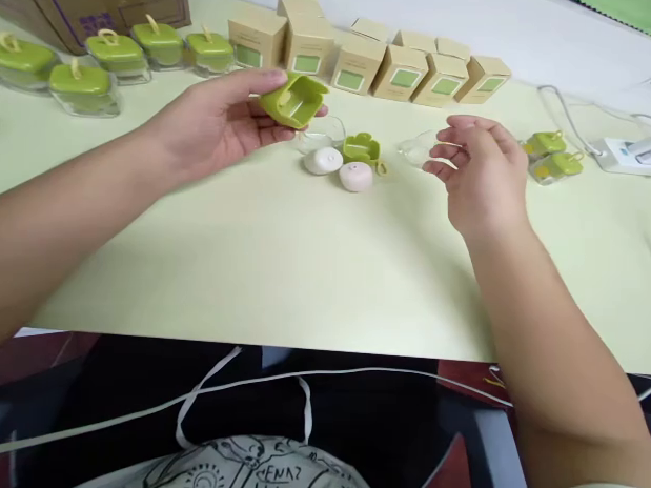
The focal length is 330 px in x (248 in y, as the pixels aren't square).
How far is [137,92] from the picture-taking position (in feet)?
1.167

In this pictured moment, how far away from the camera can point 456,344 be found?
324 mm

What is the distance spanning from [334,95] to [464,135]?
0.249 metres

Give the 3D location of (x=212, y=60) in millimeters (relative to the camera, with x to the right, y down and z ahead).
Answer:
(-126, -273, 360)

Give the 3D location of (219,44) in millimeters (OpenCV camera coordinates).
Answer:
(-116, -293, 352)

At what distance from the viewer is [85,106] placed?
1.041 ft

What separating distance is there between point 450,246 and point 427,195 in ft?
0.266

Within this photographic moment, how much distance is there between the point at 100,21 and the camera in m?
0.334

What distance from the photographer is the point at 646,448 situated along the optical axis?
255 mm

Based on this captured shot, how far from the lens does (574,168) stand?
39.4 cm

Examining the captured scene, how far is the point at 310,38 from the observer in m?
0.361

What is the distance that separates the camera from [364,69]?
0.379 metres

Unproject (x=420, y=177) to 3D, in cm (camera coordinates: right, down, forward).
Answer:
(11.5, -10.5, 38.0)

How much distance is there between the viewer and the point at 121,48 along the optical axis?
321 millimetres
